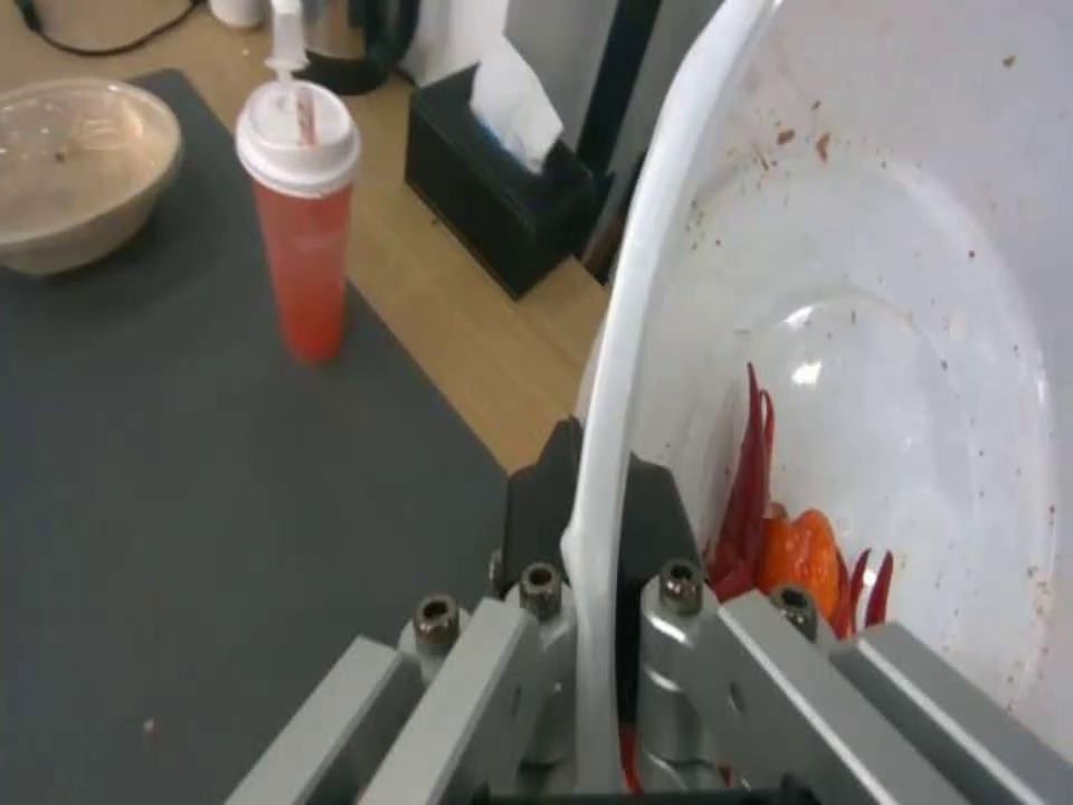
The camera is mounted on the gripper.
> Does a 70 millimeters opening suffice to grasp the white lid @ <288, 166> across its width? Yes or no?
No.
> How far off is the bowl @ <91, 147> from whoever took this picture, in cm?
It's about 54.2 centimeters away.
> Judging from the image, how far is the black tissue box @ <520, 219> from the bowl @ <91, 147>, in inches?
~17.2 inches
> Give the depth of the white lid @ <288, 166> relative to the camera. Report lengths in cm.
It's 39.7 centimeters away.
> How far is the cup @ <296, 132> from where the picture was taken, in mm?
About 405 millimeters from the camera.
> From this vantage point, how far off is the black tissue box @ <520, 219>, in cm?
60.1 centimeters, roughly.
